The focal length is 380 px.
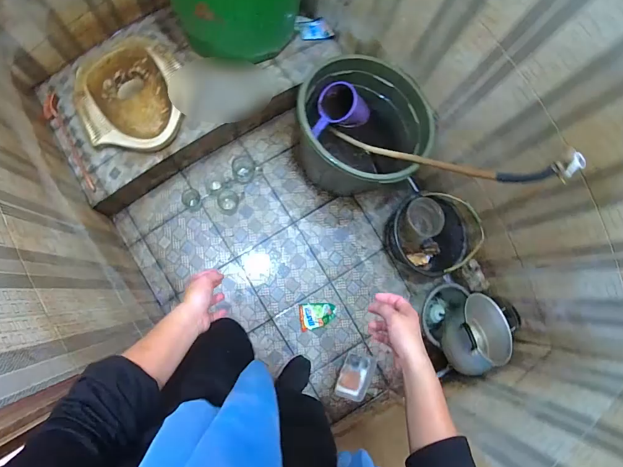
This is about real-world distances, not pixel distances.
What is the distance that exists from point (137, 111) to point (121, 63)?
23.3 cm

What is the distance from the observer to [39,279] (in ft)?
1.849

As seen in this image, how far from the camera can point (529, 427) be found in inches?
30.90

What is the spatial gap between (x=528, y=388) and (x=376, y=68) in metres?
1.097

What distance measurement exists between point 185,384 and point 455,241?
3.518 ft

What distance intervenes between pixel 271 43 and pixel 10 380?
122.5 cm

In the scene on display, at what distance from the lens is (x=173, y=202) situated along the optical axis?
135.7cm

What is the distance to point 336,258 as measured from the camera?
1.415 meters

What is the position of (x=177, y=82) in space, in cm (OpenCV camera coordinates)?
(-44.6, -55.8, 123.5)

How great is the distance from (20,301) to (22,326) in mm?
51

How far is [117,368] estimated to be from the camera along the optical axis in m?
0.358

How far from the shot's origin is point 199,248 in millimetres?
1351

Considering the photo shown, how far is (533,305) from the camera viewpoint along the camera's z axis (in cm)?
112.7

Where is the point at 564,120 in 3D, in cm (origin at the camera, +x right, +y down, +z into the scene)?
(58.0, -27.2, 68.9)

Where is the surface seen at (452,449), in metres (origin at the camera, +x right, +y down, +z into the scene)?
(0.183, 0.241, 0.379)

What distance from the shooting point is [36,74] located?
1108 millimetres

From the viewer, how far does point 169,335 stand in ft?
1.422
